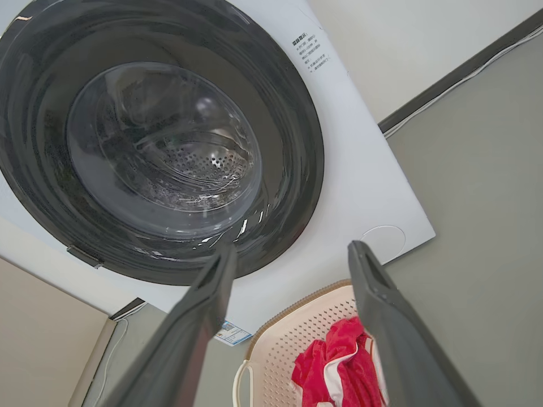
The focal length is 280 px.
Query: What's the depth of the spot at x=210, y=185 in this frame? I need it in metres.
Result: Somewhere near 0.506 m.
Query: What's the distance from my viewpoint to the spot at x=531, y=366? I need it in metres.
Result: 0.346 m from the camera.
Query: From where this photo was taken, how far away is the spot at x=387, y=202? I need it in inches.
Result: Close to 19.5 in.
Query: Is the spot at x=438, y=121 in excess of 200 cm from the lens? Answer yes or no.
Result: No
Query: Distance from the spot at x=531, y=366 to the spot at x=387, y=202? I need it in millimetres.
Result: Approximately 311 mm.
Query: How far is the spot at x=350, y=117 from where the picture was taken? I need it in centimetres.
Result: The camera is 40.6 cm from the spot at x=350, y=117.
